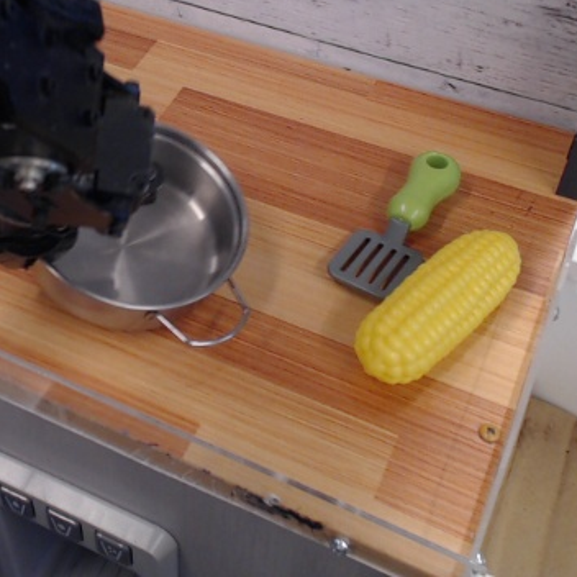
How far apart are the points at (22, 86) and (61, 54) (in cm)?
2.3
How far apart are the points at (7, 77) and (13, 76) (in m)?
0.002
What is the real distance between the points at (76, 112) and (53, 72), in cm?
1.4
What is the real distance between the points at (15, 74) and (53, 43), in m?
0.02
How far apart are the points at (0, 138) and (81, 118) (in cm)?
2.1
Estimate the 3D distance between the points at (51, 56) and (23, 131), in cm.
1.9
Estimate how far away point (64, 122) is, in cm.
24.0
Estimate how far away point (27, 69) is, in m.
0.22
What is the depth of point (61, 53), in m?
0.24
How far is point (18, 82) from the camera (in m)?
0.22
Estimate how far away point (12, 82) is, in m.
0.22
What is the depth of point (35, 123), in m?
0.23
